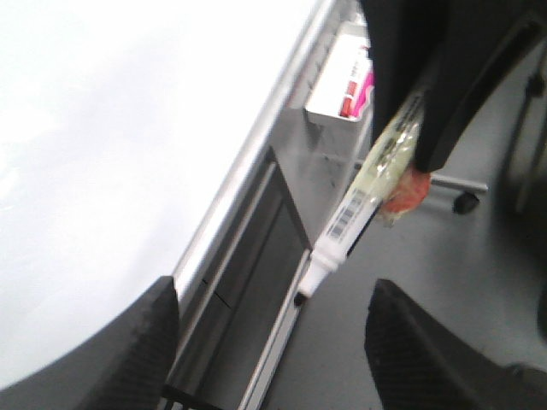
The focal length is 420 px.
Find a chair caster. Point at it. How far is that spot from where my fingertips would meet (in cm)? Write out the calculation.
Where the fingertips would meet: pixel (272, 307), depth ≈ 11.6 cm
Chair caster: pixel (463, 202), depth ≈ 121.2 cm
Ahead = object depth − fingertip depth = 121.2 − 11.6 = 109.6 cm
Right of the fingertips ≈ 54.2 cm
Down from the fingertips ≈ 0.9 cm
Straight-line distance = √(ahead² + right² + down²) = √(109.6² + 54.2² + 0.9²) = 122.3 cm
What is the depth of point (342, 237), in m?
0.170
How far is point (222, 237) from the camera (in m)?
0.425
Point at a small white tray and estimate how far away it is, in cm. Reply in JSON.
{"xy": [338, 85], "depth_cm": 65.2}
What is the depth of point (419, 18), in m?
0.162
